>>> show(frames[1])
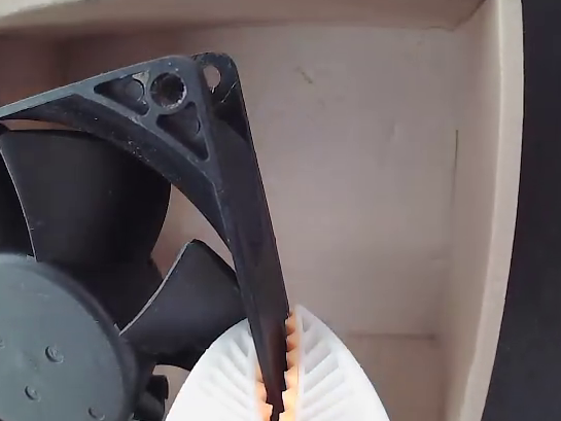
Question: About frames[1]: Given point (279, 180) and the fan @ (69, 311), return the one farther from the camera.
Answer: point (279, 180)

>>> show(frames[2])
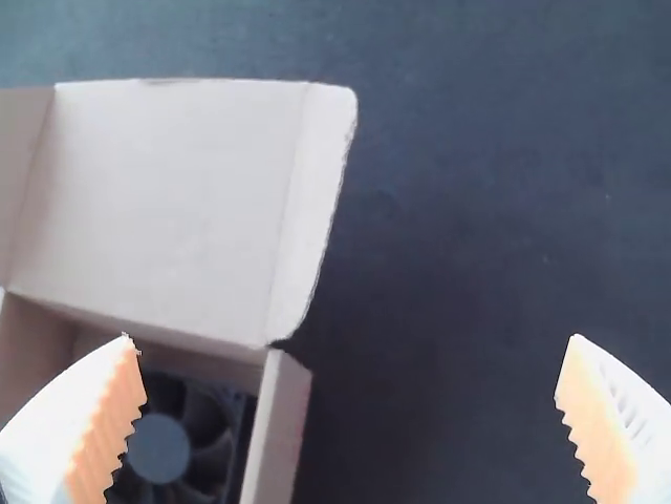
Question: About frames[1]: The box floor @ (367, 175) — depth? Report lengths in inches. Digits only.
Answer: 8

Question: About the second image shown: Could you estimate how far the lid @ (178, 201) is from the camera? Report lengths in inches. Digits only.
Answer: 10

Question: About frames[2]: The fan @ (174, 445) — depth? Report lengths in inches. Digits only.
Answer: 12

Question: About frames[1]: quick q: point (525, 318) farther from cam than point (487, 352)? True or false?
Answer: True.

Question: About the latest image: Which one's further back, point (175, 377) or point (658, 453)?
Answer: point (175, 377)

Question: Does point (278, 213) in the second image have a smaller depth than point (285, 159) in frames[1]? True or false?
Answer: False.

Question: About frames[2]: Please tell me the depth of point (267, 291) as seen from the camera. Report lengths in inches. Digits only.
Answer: 10

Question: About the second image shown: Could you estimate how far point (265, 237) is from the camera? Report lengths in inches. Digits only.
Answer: 10

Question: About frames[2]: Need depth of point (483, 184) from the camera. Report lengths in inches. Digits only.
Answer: 14

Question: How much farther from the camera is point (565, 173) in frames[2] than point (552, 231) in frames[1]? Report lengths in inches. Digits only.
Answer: 6

